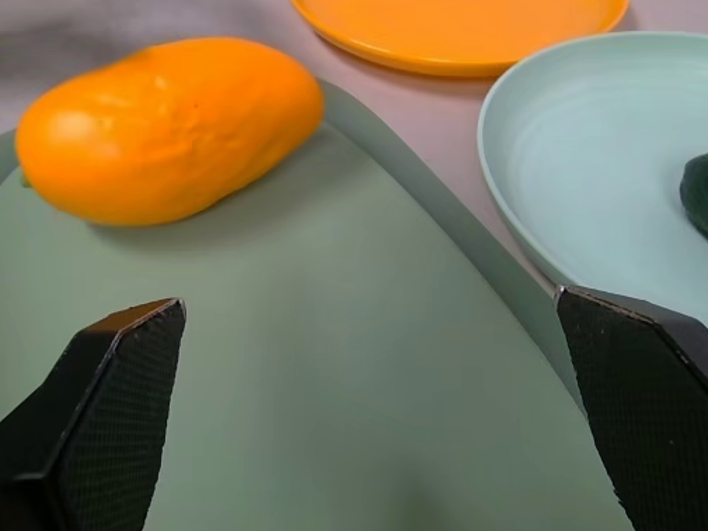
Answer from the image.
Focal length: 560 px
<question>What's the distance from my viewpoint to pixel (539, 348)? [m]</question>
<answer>0.18m</answer>
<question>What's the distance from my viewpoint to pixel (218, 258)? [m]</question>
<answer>0.20m</answer>
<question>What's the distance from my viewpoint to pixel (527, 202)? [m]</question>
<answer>0.22m</answer>
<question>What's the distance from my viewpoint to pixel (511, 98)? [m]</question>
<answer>0.25m</answer>
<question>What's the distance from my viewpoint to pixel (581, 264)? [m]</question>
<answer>0.20m</answer>
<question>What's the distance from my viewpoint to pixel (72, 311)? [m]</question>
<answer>0.18m</answer>
